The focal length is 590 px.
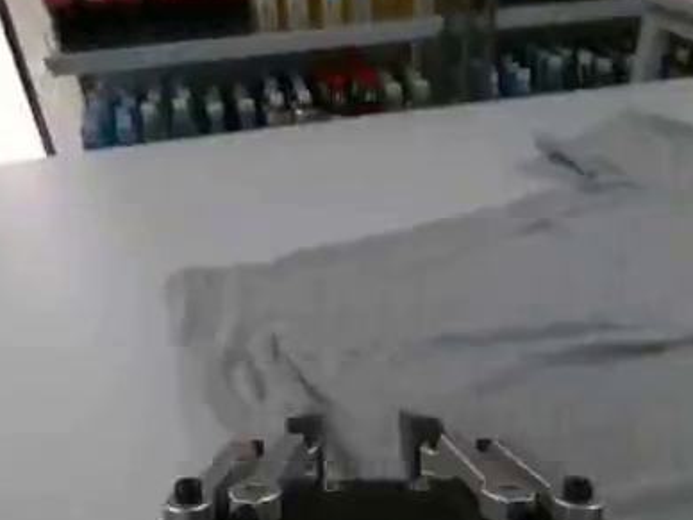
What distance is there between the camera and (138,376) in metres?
0.335

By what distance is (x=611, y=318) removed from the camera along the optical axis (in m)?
0.357

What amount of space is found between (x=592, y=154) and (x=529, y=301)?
249mm

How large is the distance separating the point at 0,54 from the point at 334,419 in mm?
2015

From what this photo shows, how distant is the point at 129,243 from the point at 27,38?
1018 mm

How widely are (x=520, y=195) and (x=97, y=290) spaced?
1.136 feet

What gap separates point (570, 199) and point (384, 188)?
0.510 feet

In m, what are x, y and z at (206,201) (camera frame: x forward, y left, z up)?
(0.519, 0.124, 0.052)

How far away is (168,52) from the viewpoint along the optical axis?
1283mm

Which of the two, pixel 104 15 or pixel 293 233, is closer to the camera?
pixel 293 233

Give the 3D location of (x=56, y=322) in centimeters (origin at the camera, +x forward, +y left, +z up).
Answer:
(38.2, 19.2, -4.1)

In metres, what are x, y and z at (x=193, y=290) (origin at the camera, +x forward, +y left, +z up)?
(0.406, 0.106, -0.021)

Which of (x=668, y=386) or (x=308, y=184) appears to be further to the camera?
(x=308, y=184)

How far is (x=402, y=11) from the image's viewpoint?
1.376 meters

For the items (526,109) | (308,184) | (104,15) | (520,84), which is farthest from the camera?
(520,84)

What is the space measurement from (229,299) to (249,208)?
130mm

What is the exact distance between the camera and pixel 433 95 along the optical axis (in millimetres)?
1558

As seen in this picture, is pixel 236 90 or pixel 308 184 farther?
pixel 236 90

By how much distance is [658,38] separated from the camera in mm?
1310

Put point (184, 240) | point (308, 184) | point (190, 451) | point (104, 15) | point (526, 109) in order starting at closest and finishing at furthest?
point (190, 451), point (184, 240), point (308, 184), point (526, 109), point (104, 15)

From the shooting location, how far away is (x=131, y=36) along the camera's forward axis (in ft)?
4.224

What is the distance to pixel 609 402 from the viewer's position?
0.990ft

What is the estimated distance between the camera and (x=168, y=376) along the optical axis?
335mm
